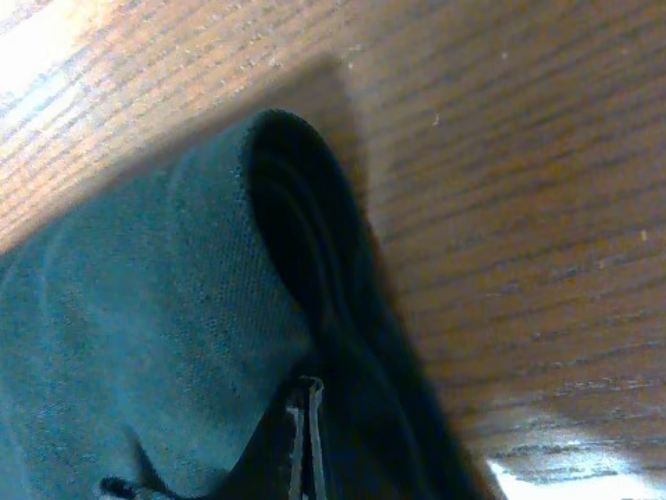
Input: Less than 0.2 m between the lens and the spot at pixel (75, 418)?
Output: Yep.
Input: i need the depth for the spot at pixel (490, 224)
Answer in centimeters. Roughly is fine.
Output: 9 cm.
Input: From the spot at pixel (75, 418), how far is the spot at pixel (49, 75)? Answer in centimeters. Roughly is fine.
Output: 11 cm.
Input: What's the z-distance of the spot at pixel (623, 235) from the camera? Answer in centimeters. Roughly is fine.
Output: 8 cm.
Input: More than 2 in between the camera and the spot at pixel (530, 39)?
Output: Yep.
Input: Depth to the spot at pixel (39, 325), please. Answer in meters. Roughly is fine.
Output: 0.14 m.
